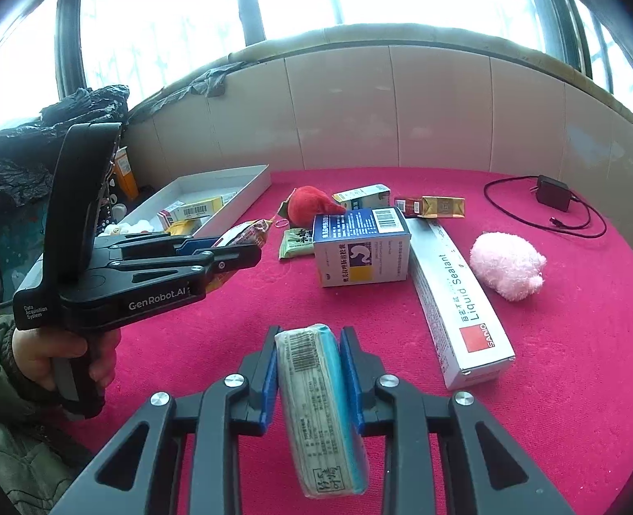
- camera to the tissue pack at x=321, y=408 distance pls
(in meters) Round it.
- Roughly 0.08 meters.
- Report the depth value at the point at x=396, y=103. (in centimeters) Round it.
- Roughly 39 centimeters.
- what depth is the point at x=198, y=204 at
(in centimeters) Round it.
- Roughly 31 centimeters.
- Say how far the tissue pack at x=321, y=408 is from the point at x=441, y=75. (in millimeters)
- Roughly 516 millimeters.
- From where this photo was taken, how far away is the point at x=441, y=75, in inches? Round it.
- Roughly 13 inches.
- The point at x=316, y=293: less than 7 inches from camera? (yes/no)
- No.
